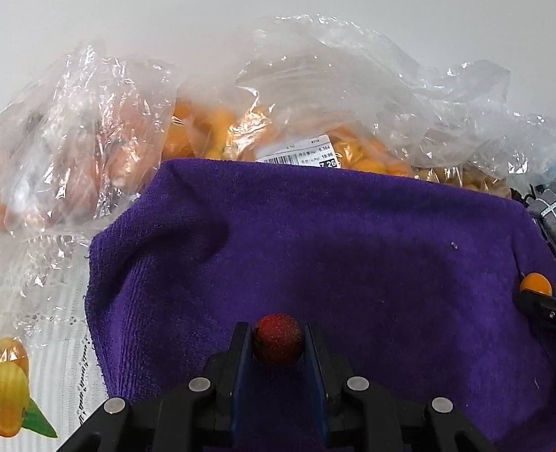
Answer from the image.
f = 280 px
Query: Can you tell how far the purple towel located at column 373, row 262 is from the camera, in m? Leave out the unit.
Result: 0.172
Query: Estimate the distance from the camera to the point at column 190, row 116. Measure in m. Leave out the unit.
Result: 0.194
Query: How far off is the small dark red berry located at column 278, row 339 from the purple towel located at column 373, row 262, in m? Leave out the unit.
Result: 0.092
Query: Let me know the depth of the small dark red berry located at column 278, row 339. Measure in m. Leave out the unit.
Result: 0.107
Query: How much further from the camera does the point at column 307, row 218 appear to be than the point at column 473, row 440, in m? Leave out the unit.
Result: 0.142
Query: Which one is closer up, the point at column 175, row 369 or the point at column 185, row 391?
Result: point at column 185, row 391
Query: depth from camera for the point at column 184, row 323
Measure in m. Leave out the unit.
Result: 0.119
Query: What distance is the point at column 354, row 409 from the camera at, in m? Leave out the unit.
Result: 0.066
